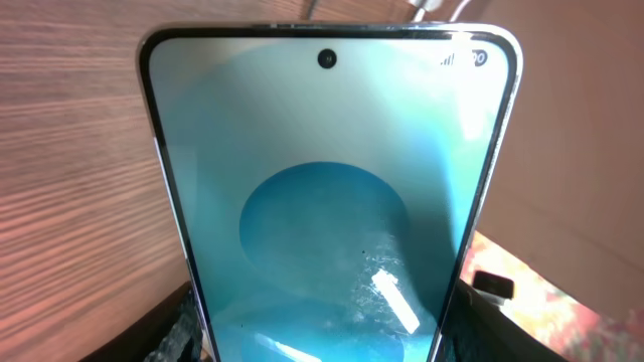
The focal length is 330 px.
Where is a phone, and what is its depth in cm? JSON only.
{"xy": [329, 124], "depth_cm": 7.1}
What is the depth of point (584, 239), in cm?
73.3
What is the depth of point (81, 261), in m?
0.21
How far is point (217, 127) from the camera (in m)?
0.07
